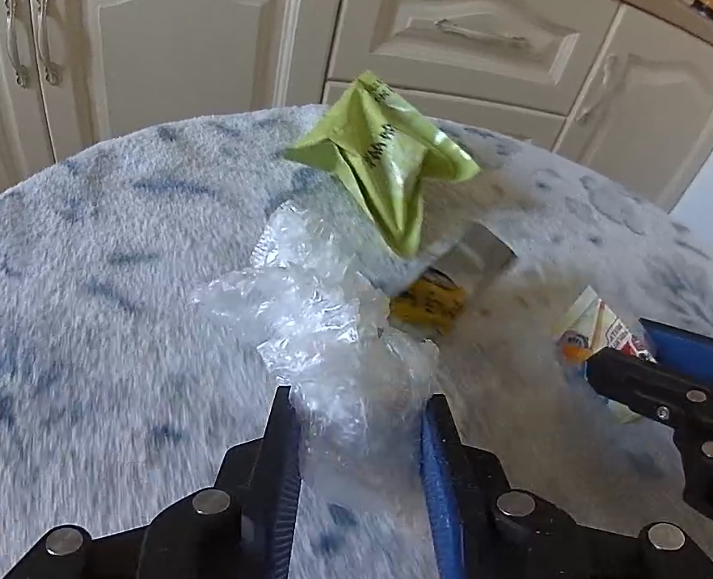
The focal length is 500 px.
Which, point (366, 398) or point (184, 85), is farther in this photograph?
point (184, 85)

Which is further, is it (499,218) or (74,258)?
(499,218)

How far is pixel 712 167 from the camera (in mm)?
827

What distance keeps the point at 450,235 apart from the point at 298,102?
0.460 meters

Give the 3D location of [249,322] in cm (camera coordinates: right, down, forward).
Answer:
(-2.5, 0.8, 11.7)

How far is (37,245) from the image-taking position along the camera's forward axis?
0.443ft

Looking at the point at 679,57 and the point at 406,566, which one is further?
the point at 679,57

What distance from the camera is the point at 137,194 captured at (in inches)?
6.21

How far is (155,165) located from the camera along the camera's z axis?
170mm

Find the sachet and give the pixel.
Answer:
(599, 328)

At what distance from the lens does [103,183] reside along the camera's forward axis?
0.159 m

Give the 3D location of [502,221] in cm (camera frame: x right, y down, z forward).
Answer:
(5.7, -2.6, 19.1)

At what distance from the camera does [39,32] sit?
1.373 ft

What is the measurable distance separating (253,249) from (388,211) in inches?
1.87

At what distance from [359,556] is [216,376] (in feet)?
0.183

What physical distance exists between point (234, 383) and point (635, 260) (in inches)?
6.79

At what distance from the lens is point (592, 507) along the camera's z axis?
0.117 meters

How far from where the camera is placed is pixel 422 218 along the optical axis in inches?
7.12
